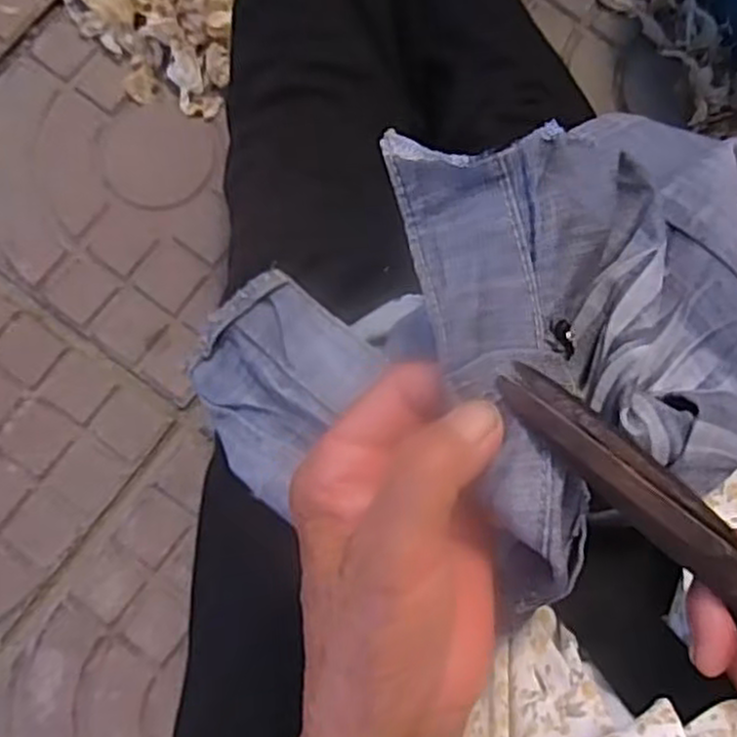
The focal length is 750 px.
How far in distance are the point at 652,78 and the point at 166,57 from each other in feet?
1.34

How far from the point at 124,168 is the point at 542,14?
37.4cm

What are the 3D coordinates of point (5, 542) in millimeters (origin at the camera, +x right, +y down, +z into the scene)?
(-265, 129, 654)

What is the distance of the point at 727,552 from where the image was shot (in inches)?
8.38

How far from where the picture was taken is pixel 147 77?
2.184 feet

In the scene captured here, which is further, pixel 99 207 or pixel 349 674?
pixel 99 207

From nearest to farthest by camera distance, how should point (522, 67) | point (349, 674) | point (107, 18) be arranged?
1. point (349, 674)
2. point (522, 67)
3. point (107, 18)

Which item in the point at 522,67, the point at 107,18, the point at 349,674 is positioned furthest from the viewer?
the point at 107,18

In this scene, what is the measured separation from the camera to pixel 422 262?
241 mm

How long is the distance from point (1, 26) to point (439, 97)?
0.42 metres

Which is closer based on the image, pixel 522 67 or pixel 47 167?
pixel 522 67

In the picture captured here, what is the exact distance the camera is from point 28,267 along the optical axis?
2.203ft

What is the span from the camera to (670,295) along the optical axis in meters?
0.34

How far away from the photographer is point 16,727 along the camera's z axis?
2.117 feet

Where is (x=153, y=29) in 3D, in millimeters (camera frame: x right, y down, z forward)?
(-165, -275, 639)

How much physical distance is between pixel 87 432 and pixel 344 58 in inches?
14.25

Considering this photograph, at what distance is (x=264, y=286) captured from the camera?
396 millimetres

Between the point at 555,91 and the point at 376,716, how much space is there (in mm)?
383

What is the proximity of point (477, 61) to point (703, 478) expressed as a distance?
30.5 cm

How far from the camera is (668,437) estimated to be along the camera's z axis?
278 millimetres

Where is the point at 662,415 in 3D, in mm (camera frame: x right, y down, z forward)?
(116, 18, 279)

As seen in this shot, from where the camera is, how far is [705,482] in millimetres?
296
